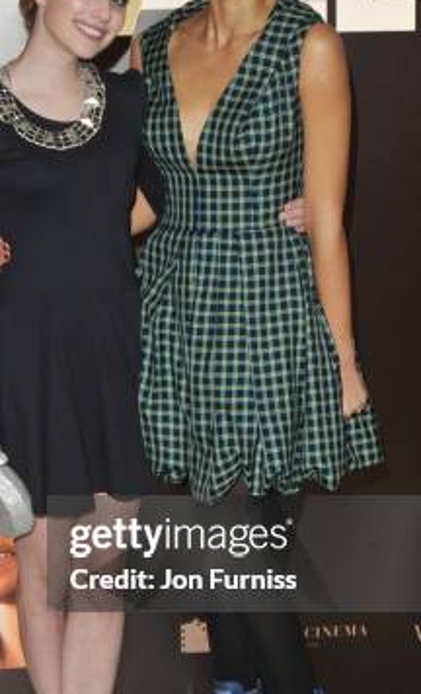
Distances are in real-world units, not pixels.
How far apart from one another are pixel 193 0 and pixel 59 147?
57 cm

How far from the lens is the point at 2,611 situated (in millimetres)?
2867

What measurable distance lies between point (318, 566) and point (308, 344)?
0.85 meters

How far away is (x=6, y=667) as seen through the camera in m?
2.90

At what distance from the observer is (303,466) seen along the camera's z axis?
2251mm

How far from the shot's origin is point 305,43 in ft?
7.04

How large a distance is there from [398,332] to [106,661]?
3.10ft

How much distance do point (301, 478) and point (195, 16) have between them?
2.49 feet

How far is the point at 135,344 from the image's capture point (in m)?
2.20

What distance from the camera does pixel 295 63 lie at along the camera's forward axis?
7.04 feet

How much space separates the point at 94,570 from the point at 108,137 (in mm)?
658

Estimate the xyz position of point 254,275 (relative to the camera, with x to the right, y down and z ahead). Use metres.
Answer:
(0.07, -0.11, 2.18)

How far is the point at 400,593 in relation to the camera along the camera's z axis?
9.64ft

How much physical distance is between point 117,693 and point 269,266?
1.14 meters

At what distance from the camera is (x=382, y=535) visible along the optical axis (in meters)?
2.92

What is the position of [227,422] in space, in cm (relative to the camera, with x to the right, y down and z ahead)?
(3, 11, 220)

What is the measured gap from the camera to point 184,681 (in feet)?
9.62

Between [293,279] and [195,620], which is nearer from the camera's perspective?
[293,279]

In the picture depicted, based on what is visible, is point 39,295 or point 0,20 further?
point 0,20

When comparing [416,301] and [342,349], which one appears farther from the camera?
[416,301]

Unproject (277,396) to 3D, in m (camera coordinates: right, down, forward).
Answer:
(0.10, 0.08, 2.19)
